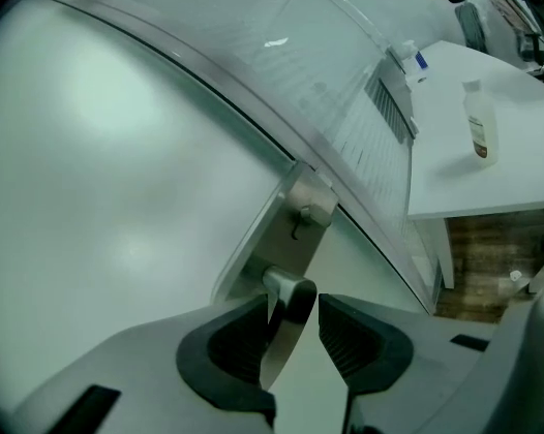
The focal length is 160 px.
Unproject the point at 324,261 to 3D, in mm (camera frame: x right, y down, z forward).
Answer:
(73, 65, 209)

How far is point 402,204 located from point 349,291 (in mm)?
275

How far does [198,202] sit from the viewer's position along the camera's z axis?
5.86 inches

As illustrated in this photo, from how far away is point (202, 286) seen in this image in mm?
142

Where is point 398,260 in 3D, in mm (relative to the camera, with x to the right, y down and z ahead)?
(282, 100, 276)

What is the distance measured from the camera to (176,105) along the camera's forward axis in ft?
0.466

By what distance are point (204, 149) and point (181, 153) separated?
0.077ft

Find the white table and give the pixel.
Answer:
(521,164)

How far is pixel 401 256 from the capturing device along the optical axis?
283 millimetres

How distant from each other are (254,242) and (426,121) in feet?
2.406

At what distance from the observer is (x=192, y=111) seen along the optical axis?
15.0 cm

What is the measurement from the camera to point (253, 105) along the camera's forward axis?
6.08 inches

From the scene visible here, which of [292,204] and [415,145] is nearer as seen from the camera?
[292,204]

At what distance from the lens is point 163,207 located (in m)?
0.134

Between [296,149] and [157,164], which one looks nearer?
[157,164]

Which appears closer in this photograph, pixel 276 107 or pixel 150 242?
pixel 150 242

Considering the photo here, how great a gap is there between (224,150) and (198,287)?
0.473ft

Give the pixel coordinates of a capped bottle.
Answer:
[479,121]

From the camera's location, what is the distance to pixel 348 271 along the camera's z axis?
229 mm
